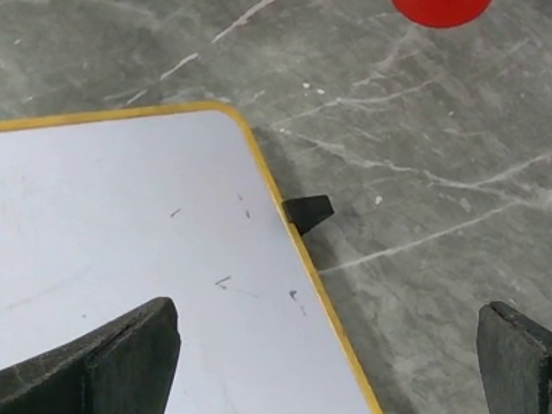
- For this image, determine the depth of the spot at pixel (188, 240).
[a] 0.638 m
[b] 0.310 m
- [b]
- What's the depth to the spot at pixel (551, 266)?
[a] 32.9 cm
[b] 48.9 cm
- [a]
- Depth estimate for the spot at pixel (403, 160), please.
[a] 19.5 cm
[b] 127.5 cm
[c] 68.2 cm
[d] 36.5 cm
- [d]
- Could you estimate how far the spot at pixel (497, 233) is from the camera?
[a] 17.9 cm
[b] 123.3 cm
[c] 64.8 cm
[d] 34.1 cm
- [d]
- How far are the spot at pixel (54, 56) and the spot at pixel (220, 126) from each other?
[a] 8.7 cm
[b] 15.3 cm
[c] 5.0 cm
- [b]
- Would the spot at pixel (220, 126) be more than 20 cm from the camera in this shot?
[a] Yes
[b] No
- [a]
